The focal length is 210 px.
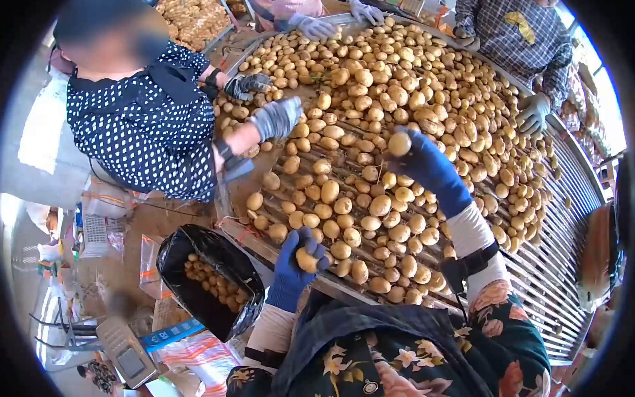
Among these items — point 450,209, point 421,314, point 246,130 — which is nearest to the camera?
point 421,314

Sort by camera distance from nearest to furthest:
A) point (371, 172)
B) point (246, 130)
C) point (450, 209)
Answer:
point (450, 209) < point (246, 130) < point (371, 172)

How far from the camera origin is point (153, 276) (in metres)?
0.816

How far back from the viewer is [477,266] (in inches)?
10.21

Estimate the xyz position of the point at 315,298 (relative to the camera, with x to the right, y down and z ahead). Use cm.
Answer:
(-0.5, 27.8, 53.2)

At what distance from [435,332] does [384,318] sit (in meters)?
0.076

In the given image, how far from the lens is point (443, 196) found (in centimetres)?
31.6

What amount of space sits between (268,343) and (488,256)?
0.406 meters

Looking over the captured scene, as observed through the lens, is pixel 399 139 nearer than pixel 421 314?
No

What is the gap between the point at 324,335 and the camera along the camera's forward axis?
230mm

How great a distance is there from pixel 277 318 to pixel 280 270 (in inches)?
3.68

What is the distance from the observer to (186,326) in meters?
0.628

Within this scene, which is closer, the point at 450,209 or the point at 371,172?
the point at 450,209

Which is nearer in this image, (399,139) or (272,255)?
(399,139)

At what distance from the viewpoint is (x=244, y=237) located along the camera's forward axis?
1.483 ft

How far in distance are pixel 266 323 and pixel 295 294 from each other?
0.083 m

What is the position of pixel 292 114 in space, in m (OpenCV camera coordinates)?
(-0.054, -0.181, 0.418)

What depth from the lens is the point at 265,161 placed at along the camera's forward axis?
1.783 feet

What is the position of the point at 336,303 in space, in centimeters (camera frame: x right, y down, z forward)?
(4.7, 25.7, 46.1)

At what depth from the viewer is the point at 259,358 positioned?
28.3 centimetres

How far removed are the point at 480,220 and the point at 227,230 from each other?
0.533m

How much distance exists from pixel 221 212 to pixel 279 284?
0.783 ft

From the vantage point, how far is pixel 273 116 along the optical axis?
40.5 cm
